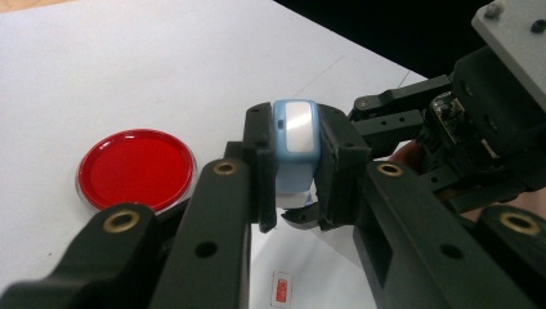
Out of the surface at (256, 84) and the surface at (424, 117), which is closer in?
surface at (424, 117)
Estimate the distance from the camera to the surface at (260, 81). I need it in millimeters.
328
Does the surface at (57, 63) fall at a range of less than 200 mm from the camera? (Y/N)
N.
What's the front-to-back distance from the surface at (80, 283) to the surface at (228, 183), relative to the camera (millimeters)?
28
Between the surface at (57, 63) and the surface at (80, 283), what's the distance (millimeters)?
309
